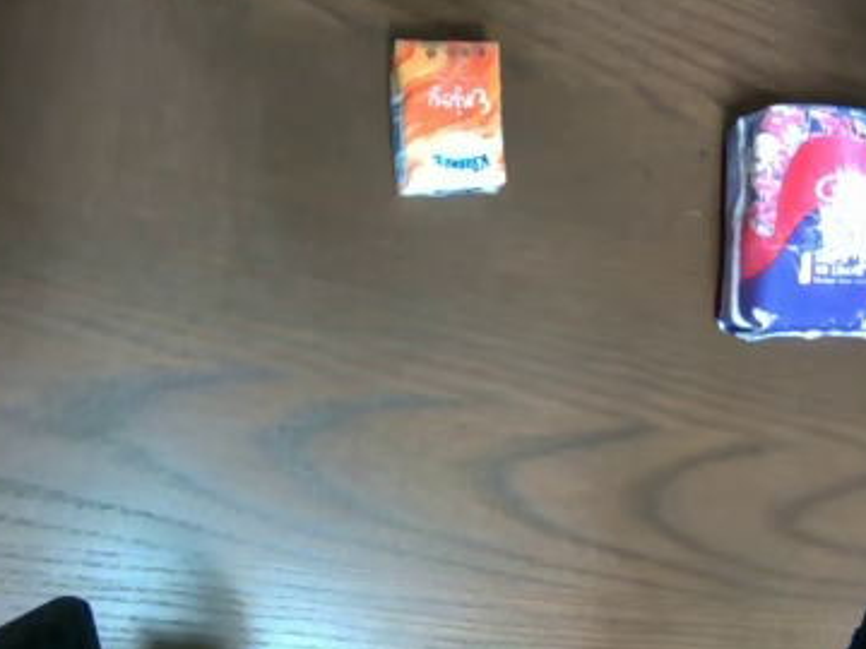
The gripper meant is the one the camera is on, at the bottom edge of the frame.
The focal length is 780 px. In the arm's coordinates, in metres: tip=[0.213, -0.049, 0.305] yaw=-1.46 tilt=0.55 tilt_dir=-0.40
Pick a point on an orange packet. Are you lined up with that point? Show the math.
Orange packet: pixel (448, 121)
Going straight down, the gripper lands at: (288, 437)
Gap right in the image: about 0.072 m
Gap up in the image: about 0.159 m
Image right, in the arm's axes = (cos(yaw), sin(yaw)) = (cos(-1.46), sin(-1.46)) = (0.111, -0.994)
Image up, in the arm's axes = (-sin(yaw), cos(yaw)) = (0.994, 0.111)
Move = gap right * image right + gap up * image up = 0.072 * (0.111, -0.994) + 0.159 * (0.994, 0.111) = (0.166, -0.054) m
New position = tip + move = (0.213, -0.049) + (0.166, -0.054) = (0.379, -0.103) m
Length of the move = sqrt(0.166^2 + (-0.054)^2) = 0.175 m
Lined up (within 0.02 m)? 0.175 >= 0.02, so no
